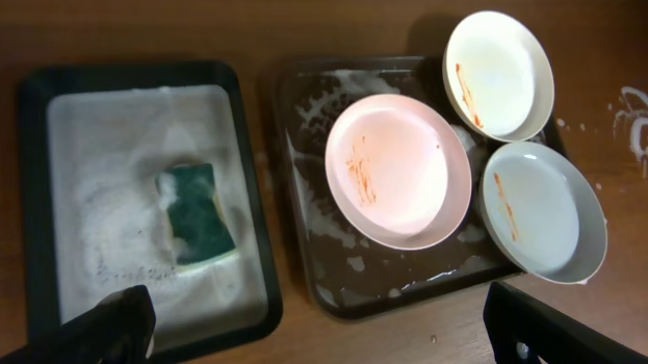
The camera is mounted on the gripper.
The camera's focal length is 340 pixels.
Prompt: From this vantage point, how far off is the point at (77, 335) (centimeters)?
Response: 6.7

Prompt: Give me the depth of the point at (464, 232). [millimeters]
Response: 414

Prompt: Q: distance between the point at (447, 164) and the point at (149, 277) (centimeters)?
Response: 35.8

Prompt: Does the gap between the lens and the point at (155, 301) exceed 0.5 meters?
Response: no

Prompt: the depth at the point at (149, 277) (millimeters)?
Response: 304

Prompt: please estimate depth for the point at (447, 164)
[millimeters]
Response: 431

